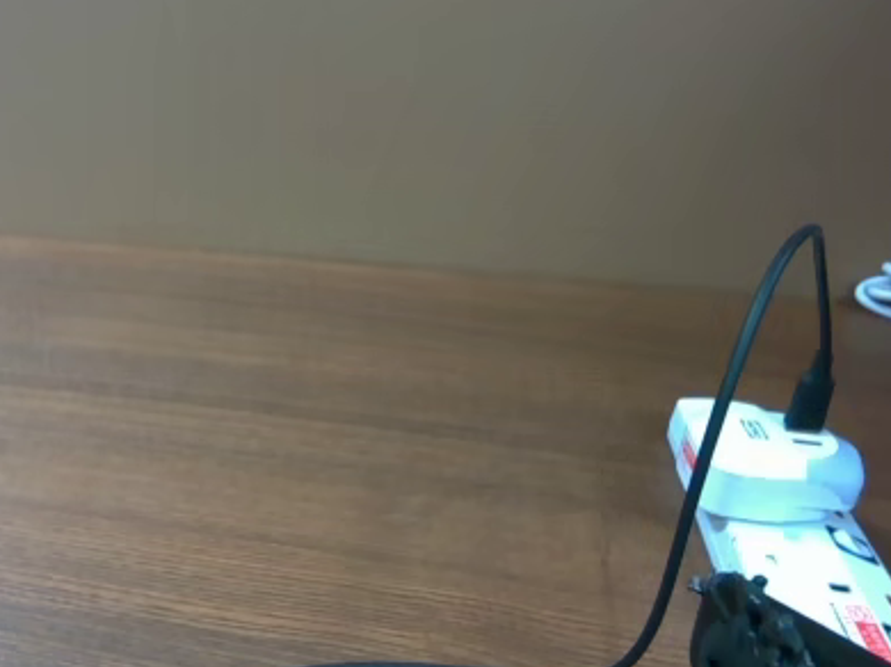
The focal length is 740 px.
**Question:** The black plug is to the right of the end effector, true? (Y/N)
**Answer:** Y

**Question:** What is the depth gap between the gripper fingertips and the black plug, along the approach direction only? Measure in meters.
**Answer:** 0.210 m

